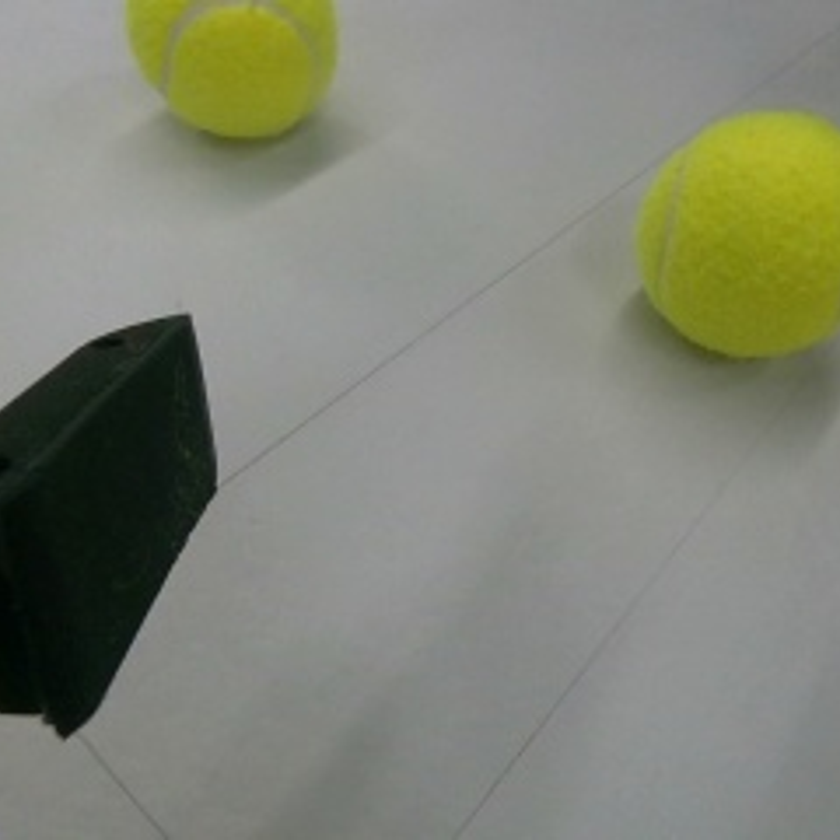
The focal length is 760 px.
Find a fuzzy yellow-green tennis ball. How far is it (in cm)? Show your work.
Pixel: (236, 57)
Edge pixels: (145, 70), (330, 70)
Apparent span = 330 − 145 = 185 px
Real span ≈ 5.7 cm
Depth = focal length × real span ÷ apparent span = 760 × 5.7 ÷ 185 = 23.4 cm
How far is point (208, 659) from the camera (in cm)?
15.5
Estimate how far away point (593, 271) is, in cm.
24.7
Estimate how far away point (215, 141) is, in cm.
26.6
